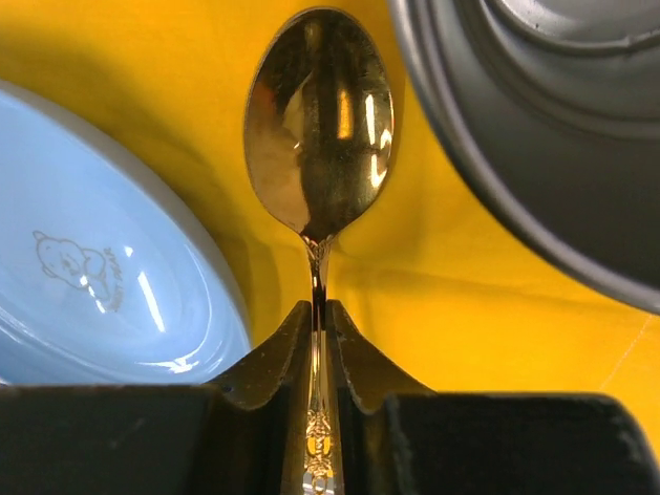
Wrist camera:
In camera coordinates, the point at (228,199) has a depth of 14.6 centimetres.
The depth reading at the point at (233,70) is 11.7 centimetres.
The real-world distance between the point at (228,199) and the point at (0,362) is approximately 19.1 centimetres.
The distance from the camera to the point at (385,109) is 11.0 centimetres.
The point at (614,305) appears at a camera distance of 13.5 centimetres.
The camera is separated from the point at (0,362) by 23.0 centimetres.
